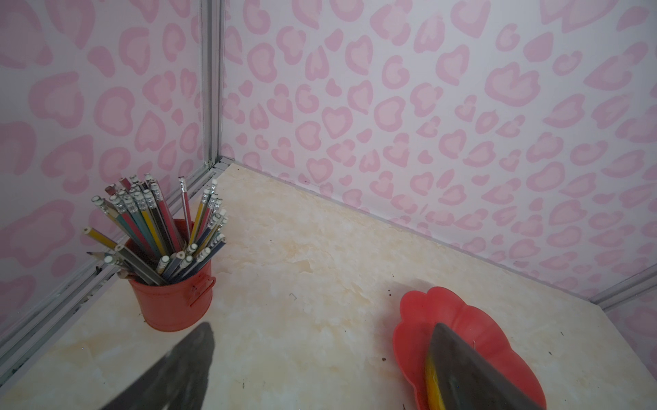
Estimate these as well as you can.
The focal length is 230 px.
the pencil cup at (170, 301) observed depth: 0.270m
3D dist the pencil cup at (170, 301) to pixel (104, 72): 0.313m
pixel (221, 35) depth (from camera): 0.497m
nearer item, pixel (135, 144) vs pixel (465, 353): Pixel (465, 353)
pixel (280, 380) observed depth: 0.317m
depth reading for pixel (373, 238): 0.577m
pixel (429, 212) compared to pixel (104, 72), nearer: Pixel (104, 72)
